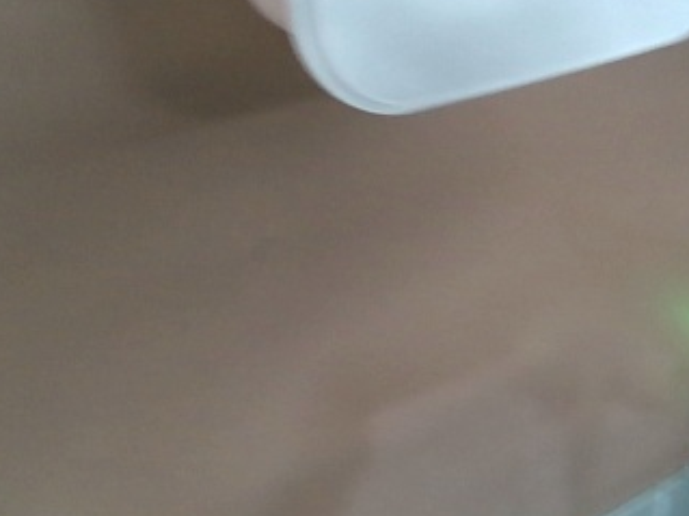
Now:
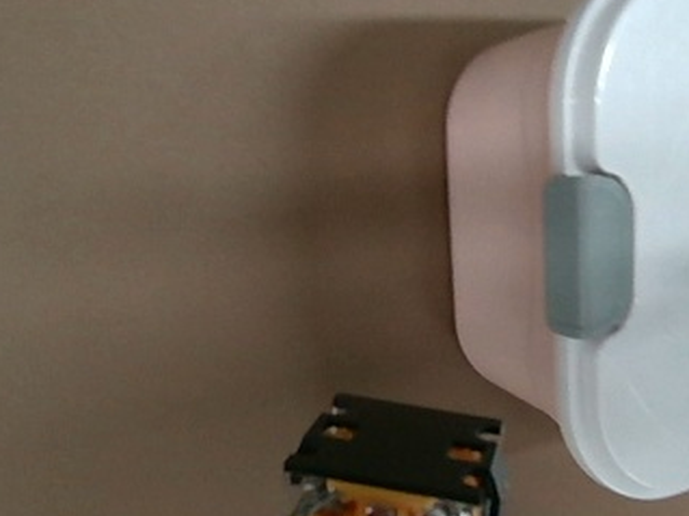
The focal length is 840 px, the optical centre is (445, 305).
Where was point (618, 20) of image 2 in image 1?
out of view
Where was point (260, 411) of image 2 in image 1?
[64, 56]
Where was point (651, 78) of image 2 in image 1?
out of view
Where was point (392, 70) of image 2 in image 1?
out of view
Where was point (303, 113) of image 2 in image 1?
out of view
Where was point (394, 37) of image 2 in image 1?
out of view
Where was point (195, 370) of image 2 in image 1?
out of view
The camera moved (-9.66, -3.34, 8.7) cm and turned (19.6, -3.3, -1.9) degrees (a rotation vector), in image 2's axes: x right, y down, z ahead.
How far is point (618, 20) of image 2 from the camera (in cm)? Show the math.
In image 1: out of view, so can't triangulate
Depth by eye ~ 32.0 cm
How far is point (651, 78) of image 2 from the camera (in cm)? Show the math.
In image 1: out of view, so can't triangulate
Depth by eye ~ 33.3 cm
